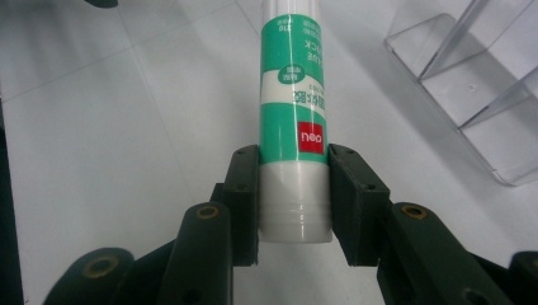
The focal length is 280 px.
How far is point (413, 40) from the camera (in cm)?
20.1
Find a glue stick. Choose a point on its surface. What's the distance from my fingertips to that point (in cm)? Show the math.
Where the fingertips would meet: pixel (290, 168), depth ≈ 11.2 cm
Glue stick: pixel (293, 168), depth ≈ 7.6 cm
Forward = object depth - fingertip depth = 7.6 - 11.2 = -3.6 cm
Right of the fingertips ≈ -0.2 cm
Down from the fingertips ≈ -0.2 cm
Distance = sqrt(forward^2 + right^2 + down^2) = sqrt((-3.6)^2 + (-0.2)^2 + (-0.2)^2) = 3.6 cm
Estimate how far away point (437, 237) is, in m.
0.058
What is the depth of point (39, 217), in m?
0.174
